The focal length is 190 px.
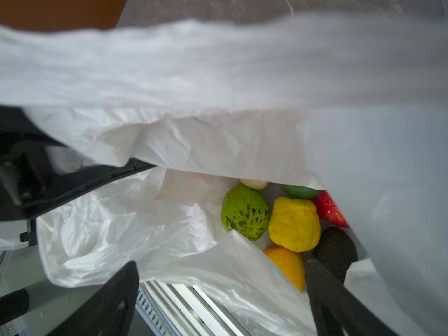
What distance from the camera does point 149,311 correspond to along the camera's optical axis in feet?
1.248

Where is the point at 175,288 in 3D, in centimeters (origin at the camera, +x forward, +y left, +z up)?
(36.4, 9.3, -21.5)

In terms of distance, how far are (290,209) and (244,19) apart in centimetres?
33.3

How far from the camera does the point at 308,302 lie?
0.581 ft

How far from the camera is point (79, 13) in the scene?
17.70 inches

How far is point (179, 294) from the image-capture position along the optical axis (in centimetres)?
36.1

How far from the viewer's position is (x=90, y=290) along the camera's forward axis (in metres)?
0.447

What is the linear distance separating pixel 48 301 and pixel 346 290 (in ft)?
2.372

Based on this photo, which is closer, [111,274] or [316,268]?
[316,268]

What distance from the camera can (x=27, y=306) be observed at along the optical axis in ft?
1.749

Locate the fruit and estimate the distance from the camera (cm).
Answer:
(245, 216), 24.1 cm

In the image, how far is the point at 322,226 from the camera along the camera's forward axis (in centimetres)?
26.1

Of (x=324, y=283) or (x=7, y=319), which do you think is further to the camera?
(x=7, y=319)

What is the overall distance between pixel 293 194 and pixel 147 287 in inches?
13.40

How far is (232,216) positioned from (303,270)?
0.111m

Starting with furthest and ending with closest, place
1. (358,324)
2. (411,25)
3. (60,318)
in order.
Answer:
(60,318)
(411,25)
(358,324)

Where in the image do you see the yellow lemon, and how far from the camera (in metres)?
(294, 224), 0.241 metres

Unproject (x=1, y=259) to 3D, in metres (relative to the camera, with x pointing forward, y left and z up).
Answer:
(0.608, 0.716, -0.277)

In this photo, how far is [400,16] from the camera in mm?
262
